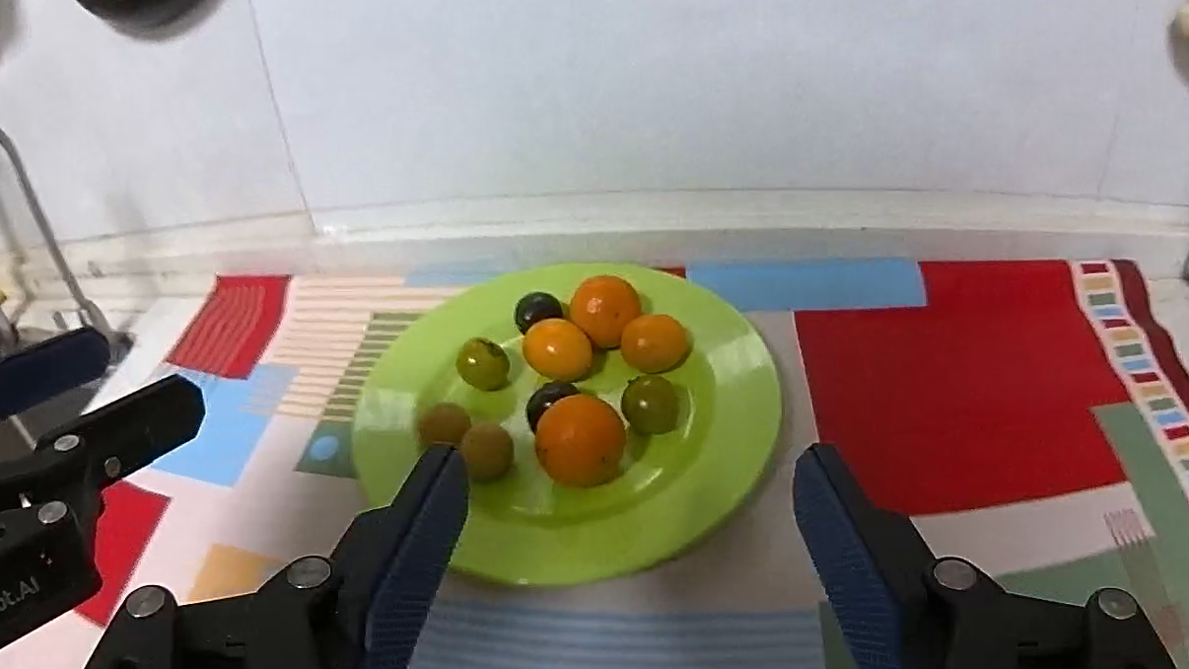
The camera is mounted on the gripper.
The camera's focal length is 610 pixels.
Q1. Does the big round orange at <581, 441> have a width above 8 centimeters? Yes or no?
A1. No.

Q2. Relative to the big round orange at <581, 441>, how far left/right, up/down and forward/back is the round green plate at <722, 400>, using the camera's directions? (Unit: cm) Count right and down and forward as positive.
A2. +6.6, -0.9, +4.4

